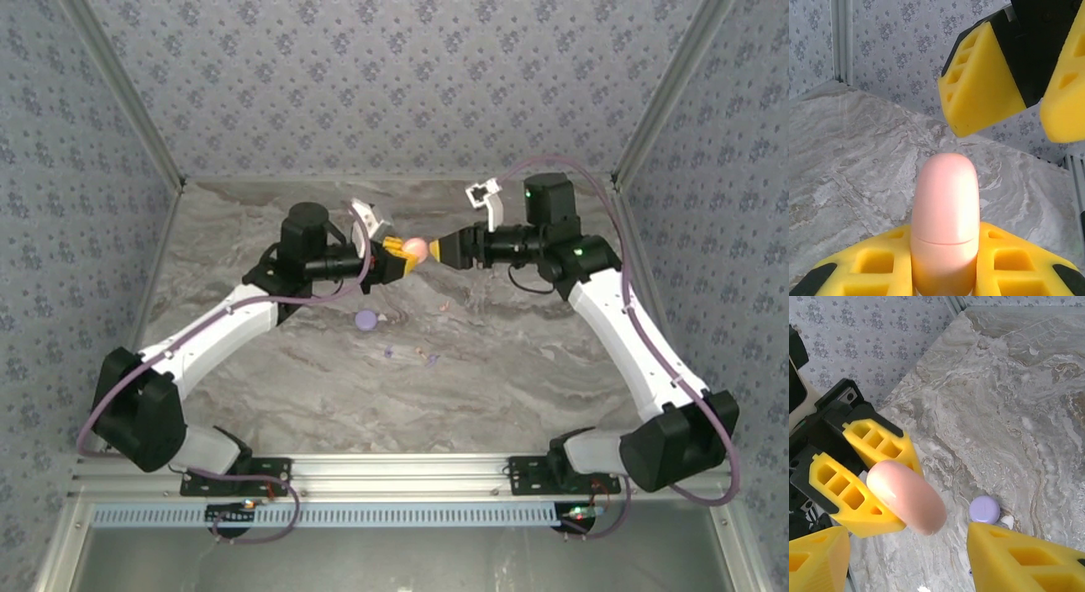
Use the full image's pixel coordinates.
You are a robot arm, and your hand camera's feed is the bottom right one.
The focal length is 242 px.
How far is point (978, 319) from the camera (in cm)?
67.5
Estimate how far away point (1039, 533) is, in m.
0.336
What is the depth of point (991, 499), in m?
0.385
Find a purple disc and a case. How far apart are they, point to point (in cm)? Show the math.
Purple disc: at (984, 508), depth ~ 38.0 cm
Case: at (907, 496), depth ~ 10.8 cm
Gap in the image plane ~ 14.8 cm
Depth gap = 38.0 - 10.8 = 27.2 cm
Straight-line distance = sqrt(gap in the image plane**2 + depth gap**2) = sqrt(14.8**2 + 27.2**2) = 31.0 cm
